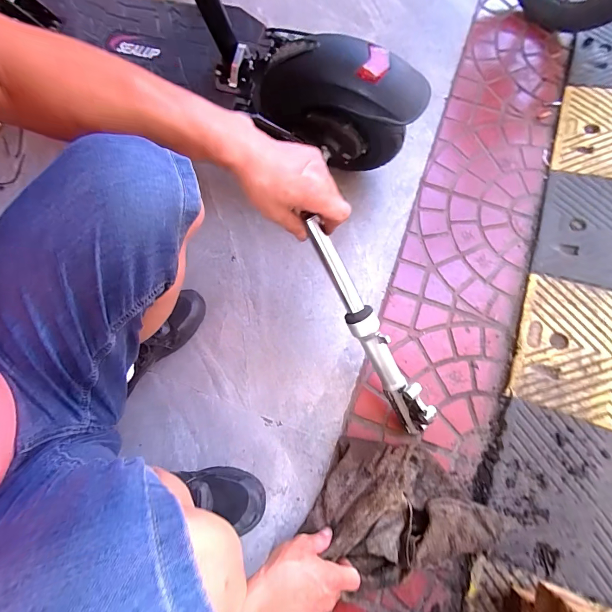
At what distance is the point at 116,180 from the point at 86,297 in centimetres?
11.2

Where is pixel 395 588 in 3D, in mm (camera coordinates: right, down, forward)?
(137, 433, 524)

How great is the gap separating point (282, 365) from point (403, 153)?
0.517 m

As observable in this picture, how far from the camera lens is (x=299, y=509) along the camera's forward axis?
1.831ft

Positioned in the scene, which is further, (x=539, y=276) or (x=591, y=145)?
(x=591, y=145)

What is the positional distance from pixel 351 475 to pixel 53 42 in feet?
2.068

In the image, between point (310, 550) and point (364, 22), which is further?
point (364, 22)

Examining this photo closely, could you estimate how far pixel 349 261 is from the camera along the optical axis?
0.685m

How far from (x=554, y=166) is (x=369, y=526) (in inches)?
31.46

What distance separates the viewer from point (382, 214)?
2.340 ft

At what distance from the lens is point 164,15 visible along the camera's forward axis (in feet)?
2.090

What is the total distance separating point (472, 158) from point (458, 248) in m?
0.221

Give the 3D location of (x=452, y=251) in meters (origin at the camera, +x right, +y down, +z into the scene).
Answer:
(0.293, -0.109, 0.683)

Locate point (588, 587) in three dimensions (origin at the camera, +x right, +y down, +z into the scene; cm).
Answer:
(41.2, 41.1, 50.0)

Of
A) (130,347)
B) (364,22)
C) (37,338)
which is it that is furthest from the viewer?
(364,22)

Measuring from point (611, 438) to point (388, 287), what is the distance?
0.433 m

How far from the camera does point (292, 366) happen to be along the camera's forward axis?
632 millimetres

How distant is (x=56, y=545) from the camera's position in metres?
0.172

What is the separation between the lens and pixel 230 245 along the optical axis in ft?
2.375

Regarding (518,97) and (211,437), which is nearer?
(211,437)

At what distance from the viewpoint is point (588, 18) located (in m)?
0.792

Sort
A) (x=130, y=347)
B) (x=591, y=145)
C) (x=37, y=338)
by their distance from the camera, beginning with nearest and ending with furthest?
(x=37, y=338)
(x=130, y=347)
(x=591, y=145)

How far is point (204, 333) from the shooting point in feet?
2.214
